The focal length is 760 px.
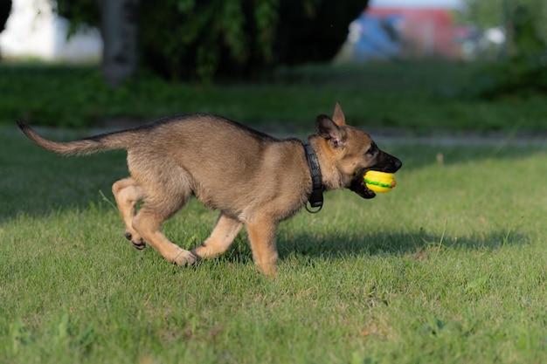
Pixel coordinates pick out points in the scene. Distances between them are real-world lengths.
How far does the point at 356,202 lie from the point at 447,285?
270 centimetres

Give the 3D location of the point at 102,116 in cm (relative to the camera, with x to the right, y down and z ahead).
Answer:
(-270, -104, 1207)

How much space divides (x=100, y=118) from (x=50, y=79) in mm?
5701

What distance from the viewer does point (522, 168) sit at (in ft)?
29.7

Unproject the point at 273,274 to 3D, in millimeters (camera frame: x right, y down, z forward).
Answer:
(3, 562, 4625)

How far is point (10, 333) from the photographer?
3.51 meters

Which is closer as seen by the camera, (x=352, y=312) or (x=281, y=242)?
(x=352, y=312)

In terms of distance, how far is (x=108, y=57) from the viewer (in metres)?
14.1

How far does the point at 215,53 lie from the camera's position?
1488cm

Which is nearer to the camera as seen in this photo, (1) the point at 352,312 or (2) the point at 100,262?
(1) the point at 352,312

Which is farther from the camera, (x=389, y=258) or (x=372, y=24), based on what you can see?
(x=372, y=24)

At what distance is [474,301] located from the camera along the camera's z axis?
421 centimetres

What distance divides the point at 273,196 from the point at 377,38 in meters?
38.8

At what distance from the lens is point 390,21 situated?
4400 centimetres

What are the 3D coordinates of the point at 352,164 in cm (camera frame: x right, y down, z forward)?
(51, -11, 494)

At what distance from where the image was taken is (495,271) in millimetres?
4703

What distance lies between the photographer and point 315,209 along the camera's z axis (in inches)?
266

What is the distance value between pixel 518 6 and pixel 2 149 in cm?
2641

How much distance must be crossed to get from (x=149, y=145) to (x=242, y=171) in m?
0.60

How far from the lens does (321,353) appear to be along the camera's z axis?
341 cm

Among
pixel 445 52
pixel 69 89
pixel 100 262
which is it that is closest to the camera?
pixel 100 262

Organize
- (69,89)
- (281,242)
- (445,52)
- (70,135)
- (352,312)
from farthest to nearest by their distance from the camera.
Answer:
(445,52) > (69,89) > (70,135) > (281,242) > (352,312)

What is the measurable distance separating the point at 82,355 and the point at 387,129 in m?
9.78
